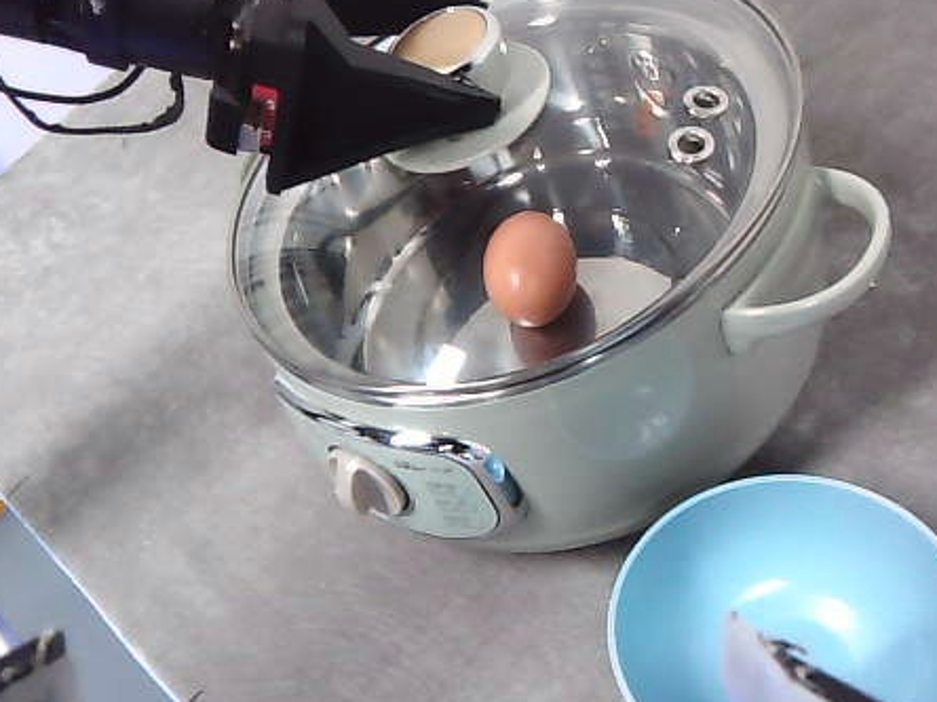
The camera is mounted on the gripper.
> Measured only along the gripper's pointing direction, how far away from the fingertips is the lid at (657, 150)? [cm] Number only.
34.0
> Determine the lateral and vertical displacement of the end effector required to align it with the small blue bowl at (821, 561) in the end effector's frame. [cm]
16.2 right, 9.5 down
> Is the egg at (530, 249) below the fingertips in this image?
no
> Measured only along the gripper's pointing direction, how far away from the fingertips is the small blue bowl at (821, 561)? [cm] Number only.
22.1
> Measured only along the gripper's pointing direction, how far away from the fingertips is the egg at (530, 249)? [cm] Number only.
31.1
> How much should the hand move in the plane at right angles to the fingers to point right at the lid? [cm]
11.3 right, 5.3 up
